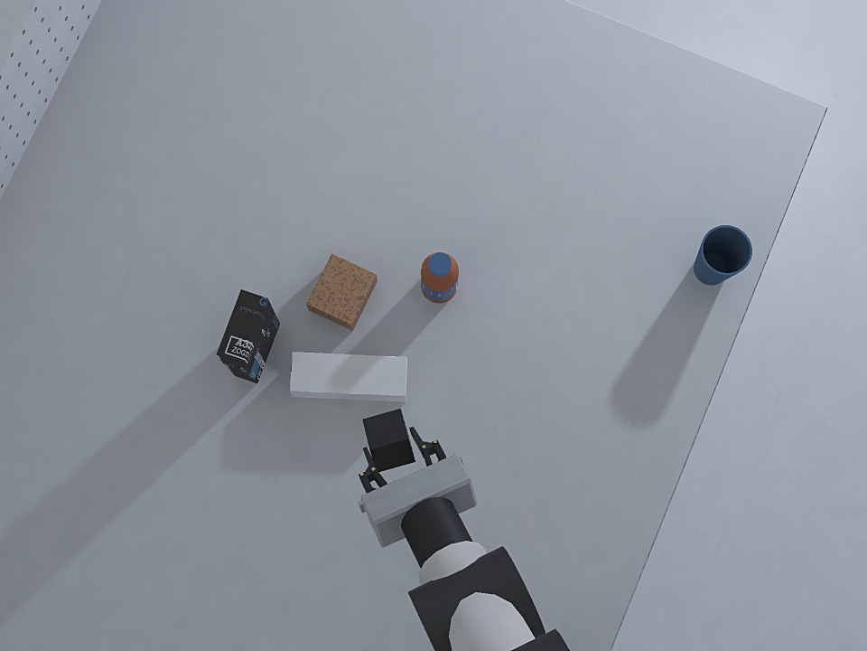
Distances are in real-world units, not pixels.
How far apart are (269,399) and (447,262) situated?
1.055 ft

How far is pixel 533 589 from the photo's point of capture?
193.8cm

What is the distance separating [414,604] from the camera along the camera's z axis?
1.559m

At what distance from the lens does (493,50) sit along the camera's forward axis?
6.842 ft

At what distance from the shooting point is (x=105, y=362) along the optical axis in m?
1.993

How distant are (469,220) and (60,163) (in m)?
0.589

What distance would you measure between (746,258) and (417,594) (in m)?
0.686

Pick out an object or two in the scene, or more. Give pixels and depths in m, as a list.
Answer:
- box [341,292]: 1.970 m
- block [349,376]: 1.936 m

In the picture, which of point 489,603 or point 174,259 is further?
point 174,259

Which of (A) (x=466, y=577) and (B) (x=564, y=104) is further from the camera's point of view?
(B) (x=564, y=104)

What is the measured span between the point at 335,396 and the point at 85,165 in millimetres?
493

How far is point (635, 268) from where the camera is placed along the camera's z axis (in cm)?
202.5

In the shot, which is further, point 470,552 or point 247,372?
point 247,372

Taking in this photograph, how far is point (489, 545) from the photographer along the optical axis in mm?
1949

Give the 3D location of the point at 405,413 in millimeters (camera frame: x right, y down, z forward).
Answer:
(-39, 122, 1982)

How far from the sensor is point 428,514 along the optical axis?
1649 millimetres

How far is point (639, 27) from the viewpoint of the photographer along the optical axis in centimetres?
301.8

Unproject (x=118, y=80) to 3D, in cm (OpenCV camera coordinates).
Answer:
(-45.4, -35.4, 207.2)
